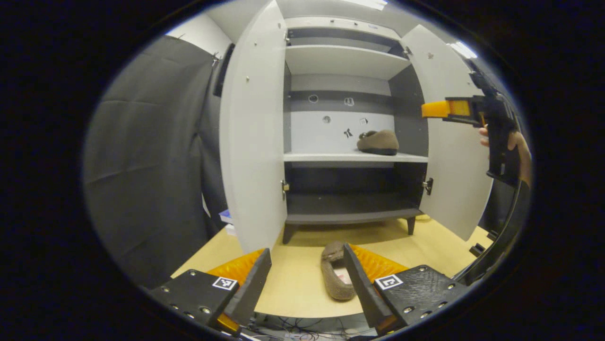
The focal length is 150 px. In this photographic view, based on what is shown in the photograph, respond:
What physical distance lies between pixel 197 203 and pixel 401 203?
4.004ft

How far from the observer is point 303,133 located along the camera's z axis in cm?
65.8

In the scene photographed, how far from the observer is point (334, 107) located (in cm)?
61.6

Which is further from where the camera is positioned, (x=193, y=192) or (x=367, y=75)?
(x=193, y=192)

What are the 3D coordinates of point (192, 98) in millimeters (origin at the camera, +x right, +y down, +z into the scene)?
(-806, -609, 729)

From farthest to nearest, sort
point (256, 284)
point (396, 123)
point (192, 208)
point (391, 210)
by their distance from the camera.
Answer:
point (192, 208), point (396, 123), point (391, 210), point (256, 284)

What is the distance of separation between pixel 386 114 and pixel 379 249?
644mm

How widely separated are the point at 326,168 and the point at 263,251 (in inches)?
21.59

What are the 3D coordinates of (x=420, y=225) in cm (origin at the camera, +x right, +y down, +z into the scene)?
(49.3, 25.0, 46.2)

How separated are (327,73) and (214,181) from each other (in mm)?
1072

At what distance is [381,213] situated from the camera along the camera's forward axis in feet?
1.366

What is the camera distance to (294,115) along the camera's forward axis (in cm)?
64.5

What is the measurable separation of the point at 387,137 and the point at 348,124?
25.1cm

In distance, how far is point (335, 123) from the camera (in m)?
0.631

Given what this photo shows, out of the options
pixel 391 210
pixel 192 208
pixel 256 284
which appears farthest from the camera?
pixel 192 208

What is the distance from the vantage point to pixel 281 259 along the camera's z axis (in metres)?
0.370

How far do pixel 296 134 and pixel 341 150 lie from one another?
0.715ft

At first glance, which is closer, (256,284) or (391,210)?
(256,284)

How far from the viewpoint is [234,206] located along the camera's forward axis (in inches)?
7.25

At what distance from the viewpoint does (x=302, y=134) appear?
659 mm

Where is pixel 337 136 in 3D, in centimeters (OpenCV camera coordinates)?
(14.6, -18.4, 64.1)

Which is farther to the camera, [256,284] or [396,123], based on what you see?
[396,123]

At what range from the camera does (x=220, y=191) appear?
3.285 feet
